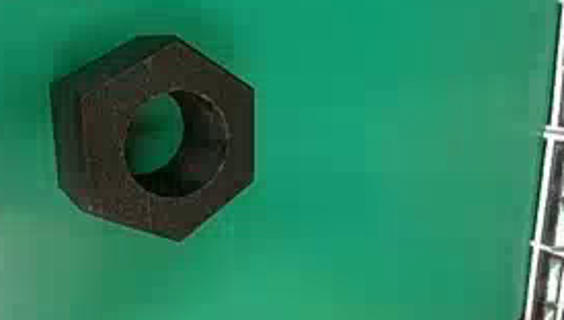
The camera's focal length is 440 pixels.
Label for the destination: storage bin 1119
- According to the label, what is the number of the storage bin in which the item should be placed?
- The item should be placed in storage bin 1119.
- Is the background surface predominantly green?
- Yes, it is green.
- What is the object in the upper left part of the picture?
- A dark hexagonal nut.
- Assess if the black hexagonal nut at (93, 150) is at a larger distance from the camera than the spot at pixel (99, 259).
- no
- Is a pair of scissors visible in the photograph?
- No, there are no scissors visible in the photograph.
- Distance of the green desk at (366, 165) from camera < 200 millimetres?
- no
